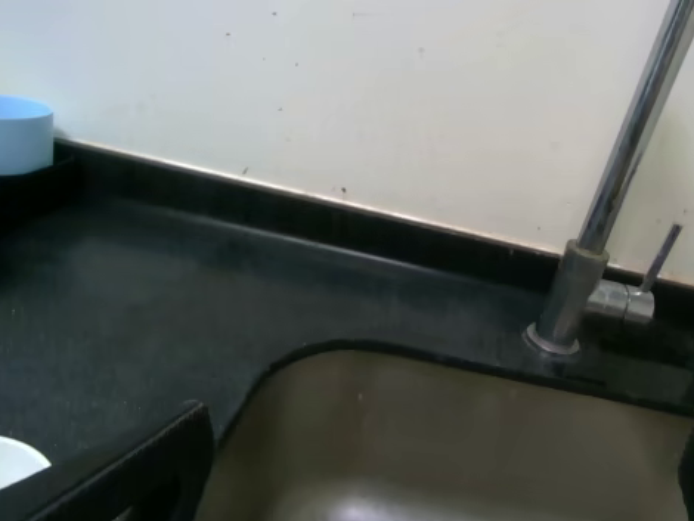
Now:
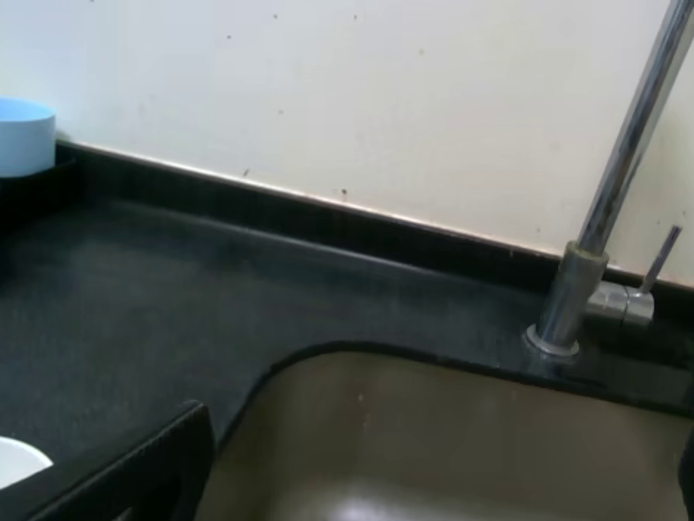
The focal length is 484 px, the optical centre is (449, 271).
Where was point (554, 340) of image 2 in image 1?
[554, 338]
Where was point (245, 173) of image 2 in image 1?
[244, 171]
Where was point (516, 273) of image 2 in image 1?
[516, 272]
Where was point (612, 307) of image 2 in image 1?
[612, 306]
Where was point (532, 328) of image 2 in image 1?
[532, 327]
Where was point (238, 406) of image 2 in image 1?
[237, 405]
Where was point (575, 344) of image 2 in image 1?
[575, 343]
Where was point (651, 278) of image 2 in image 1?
[652, 276]
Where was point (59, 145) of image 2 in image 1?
[58, 143]
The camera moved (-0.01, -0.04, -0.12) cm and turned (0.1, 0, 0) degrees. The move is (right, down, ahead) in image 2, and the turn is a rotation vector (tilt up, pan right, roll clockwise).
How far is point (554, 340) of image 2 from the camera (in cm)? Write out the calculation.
Match in image 1: (554, 338)
Lens distortion: small
With the camera's turn undone = (554, 338) rotated by (-0.1, 0, 0) degrees = (554, 339)
Shift in y = 339 − 340 = -1 px, too small to triangulate
Estimated depth ≈ 42.4 cm
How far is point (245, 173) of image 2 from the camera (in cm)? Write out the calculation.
Match in image 1: (244, 171)
Lens distortion: small
With the camera's turn undone = (244, 171) rotated by (-0.1, 0, 0) degrees = (244, 172)
Shift in x = 244 − 245 = -1 px, too small to triangulate
Estimated depth ≈ 49.5 cm
